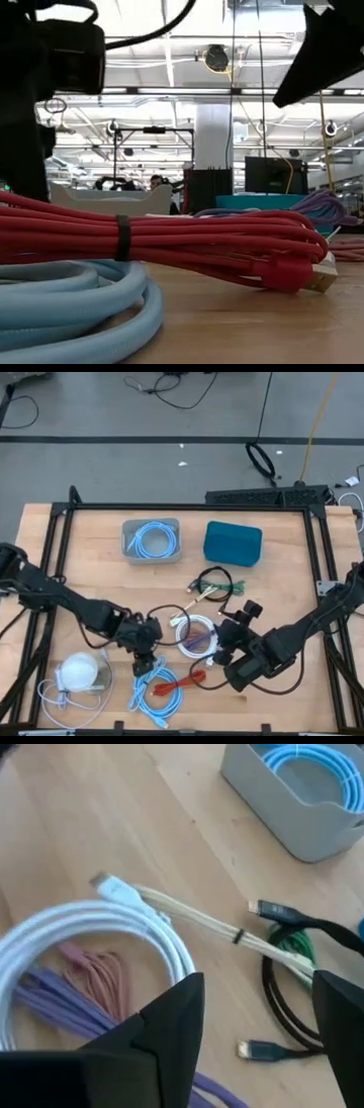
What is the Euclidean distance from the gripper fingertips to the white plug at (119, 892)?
About 165 mm straight-line.
